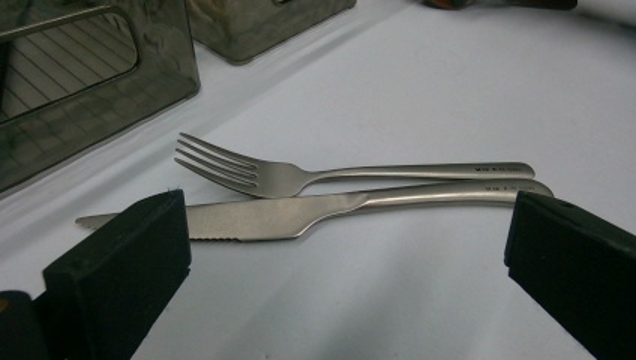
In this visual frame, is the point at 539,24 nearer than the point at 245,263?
No

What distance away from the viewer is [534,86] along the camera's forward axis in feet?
0.825

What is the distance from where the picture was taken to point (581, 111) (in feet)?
0.776

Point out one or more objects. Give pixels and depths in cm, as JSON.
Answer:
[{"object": "knife", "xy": [300, 215], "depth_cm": 15.7}]

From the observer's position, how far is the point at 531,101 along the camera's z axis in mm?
238

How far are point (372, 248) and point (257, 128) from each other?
0.316ft

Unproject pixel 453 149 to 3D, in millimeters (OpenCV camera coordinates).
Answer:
(83, -19, 199)

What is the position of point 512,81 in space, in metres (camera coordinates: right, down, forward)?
(0.151, -0.077, 0.251)

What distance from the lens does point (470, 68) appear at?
257 mm

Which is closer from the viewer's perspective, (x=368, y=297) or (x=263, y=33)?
(x=368, y=297)

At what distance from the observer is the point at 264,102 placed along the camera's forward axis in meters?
0.207

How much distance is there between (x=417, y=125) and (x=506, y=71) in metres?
0.114

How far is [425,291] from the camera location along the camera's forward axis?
5.60 inches

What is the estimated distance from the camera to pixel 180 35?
0.173 meters

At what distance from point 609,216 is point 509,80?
4.87 inches

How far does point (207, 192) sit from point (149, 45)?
0.079 metres

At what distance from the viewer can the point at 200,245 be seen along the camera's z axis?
0.471 feet

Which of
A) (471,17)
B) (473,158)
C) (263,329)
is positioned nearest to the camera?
(263,329)
